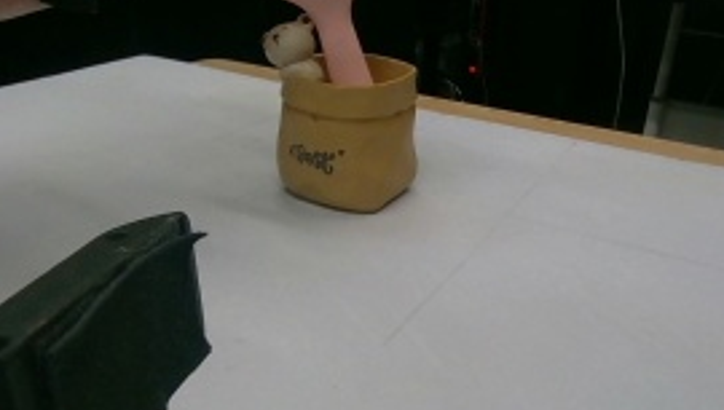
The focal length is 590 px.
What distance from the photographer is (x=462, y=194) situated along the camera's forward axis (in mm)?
362

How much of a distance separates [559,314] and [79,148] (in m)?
0.36

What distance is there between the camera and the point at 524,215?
335 millimetres

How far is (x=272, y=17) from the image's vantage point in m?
1.55

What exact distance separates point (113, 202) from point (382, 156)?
0.539 ft

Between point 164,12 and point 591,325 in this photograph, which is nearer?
point 591,325

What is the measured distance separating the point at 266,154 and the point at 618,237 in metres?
0.25

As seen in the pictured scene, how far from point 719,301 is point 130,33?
1.33 meters

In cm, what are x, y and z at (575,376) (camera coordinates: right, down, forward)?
(8.2, 6.6, 21.6)

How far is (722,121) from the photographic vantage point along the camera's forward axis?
1.49 m

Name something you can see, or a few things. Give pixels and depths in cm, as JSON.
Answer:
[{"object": "pouch", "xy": [349, 143], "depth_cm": 32.4}, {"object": "small plush toy", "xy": [290, 44], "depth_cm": 32.2}]

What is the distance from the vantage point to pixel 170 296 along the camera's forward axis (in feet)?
0.27

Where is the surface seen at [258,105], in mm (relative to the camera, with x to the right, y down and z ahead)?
(-89, -87, 533)

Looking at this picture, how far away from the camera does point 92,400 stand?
6.8cm

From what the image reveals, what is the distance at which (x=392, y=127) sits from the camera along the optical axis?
0.33 m

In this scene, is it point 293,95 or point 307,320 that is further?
point 293,95

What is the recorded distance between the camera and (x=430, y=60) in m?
2.01

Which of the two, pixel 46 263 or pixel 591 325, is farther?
pixel 46 263
